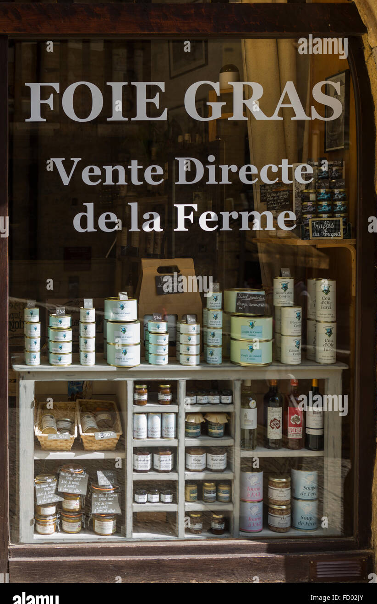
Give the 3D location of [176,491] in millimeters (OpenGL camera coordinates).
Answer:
(-64, -981, -3435)

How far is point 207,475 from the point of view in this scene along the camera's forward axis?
3442mm

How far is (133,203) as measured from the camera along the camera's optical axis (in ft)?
11.3

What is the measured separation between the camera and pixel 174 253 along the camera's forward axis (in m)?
3.47

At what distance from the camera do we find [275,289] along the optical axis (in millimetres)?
3526

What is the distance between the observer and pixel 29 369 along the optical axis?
3.31 meters

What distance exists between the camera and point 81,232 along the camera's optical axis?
3.43 m

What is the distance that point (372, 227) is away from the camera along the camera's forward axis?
3.41 m

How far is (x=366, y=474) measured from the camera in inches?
135

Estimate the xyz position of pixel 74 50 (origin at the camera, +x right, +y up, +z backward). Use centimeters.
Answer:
(-57, 126, -335)

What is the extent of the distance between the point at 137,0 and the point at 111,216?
41.5 inches

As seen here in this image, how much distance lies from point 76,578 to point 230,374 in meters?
1.26

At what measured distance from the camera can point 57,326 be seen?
132 inches

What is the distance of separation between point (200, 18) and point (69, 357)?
1796 mm

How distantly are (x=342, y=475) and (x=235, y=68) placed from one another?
2.21 m

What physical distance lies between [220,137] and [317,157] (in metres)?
0.53

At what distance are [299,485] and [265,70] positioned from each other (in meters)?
2.19

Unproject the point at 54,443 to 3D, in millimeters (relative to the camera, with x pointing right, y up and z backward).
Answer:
(-684, -720, -3387)
